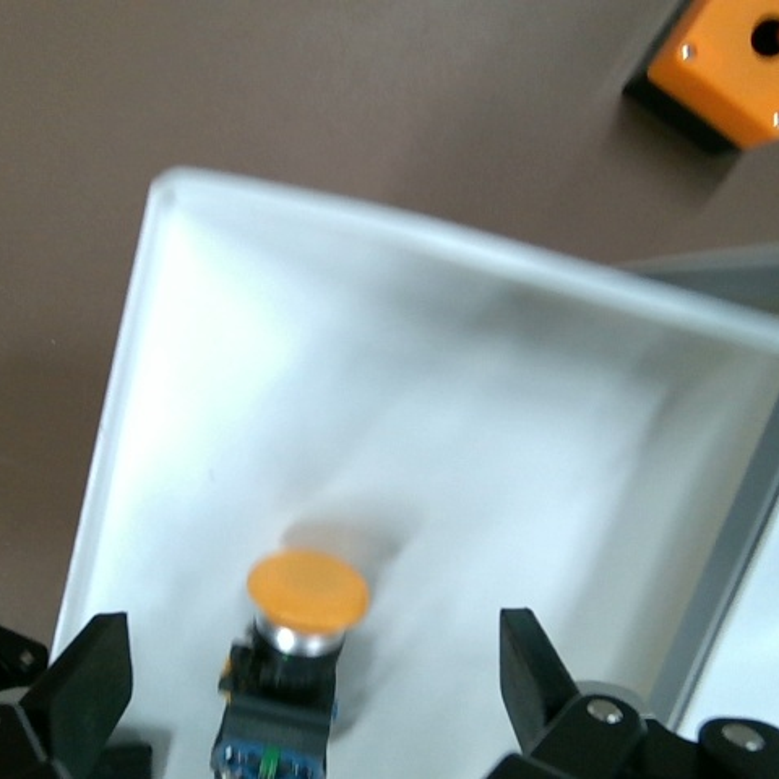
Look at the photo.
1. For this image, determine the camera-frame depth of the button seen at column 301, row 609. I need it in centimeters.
20.6 centimeters
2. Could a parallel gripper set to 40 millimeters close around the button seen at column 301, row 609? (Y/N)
Y
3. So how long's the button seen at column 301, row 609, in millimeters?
42 millimeters
